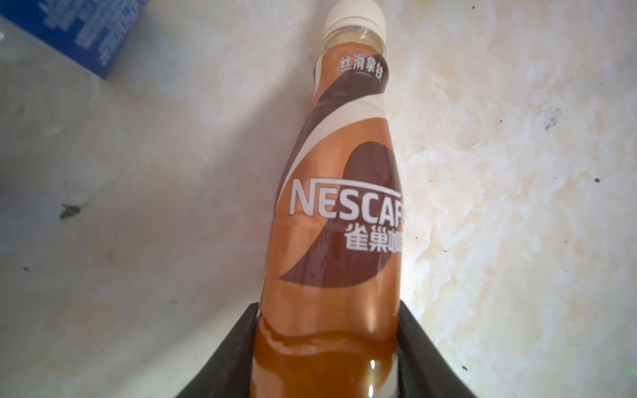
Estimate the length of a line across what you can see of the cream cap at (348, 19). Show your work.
True size ≈ 2.9 cm
Edges: (327, 18), (385, 21)
Apparent size = sqrt((385 - 327)^2 + (21 - 18)^2) = 58 px
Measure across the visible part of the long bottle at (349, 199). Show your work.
True size ≈ 4.7 cm
Edges: (275, 198), (402, 201)
Apparent size = sqrt((402 - 275)^2 + (201 - 198)^2) = 127 px
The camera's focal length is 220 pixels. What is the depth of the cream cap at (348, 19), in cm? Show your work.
Depth = focal length * true size / apparent size = 220 * 2.9 / 58 = 11.0 cm
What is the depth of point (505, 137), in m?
0.173
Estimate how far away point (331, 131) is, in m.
0.083
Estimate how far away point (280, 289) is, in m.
0.072
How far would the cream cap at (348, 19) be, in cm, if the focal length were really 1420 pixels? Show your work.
Depth = focal length * true size / apparent size = 1420 * 2.9 / 58 = 71.0 cm
